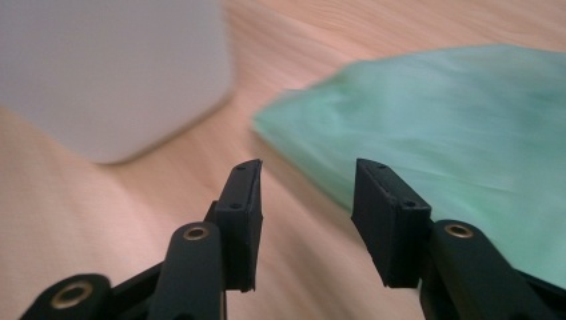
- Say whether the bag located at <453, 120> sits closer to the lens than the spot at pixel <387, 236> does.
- No.
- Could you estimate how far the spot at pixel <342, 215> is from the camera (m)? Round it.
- The camera is 0.14 metres from the spot at pixel <342, 215>.
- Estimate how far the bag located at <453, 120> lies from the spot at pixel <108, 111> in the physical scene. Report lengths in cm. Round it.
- They're about 18 centimetres apart.
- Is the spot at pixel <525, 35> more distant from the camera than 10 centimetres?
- Yes.
